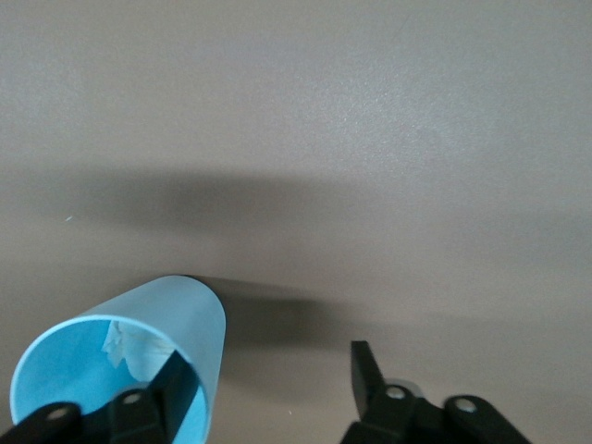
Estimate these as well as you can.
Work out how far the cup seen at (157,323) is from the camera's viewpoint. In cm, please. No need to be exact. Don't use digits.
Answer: Fourteen centimetres.
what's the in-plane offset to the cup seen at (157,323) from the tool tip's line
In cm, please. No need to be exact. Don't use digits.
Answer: Left: five centimetres and up: two centimetres.
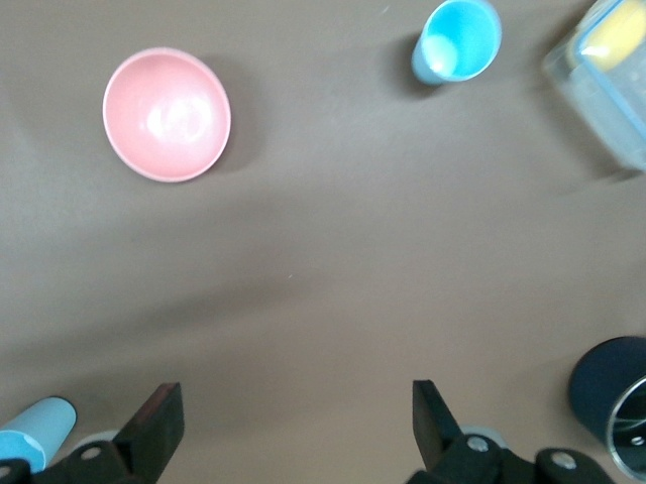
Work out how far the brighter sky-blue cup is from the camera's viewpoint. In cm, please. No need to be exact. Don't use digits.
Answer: Forty-four centimetres.
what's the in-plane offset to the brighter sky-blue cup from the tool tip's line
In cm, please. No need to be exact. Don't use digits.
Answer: Right: sixteen centimetres and up: twenty-six centimetres.
